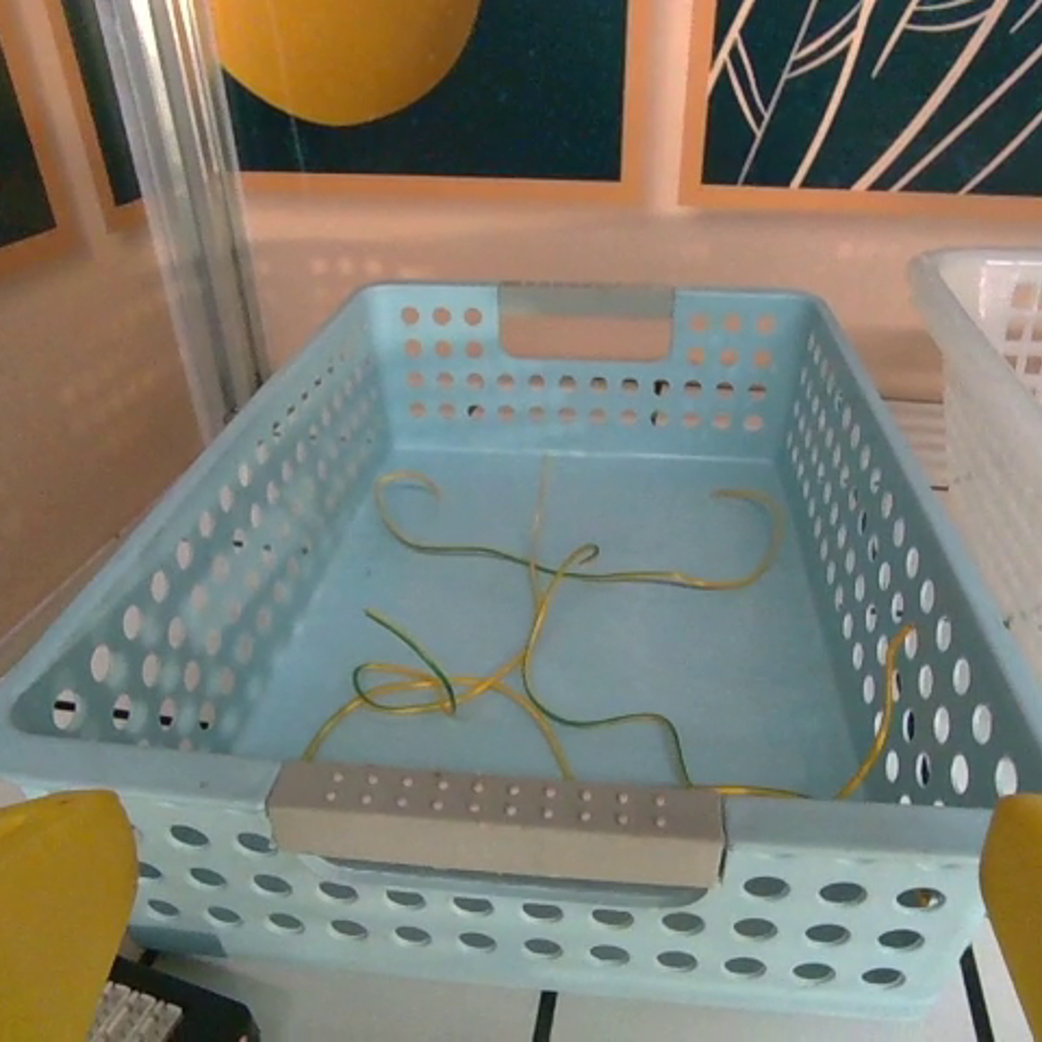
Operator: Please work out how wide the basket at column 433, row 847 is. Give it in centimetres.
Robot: Something like 20.9 cm.
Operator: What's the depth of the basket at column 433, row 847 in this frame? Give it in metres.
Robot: Roughly 0.153 m from the viewpoint.
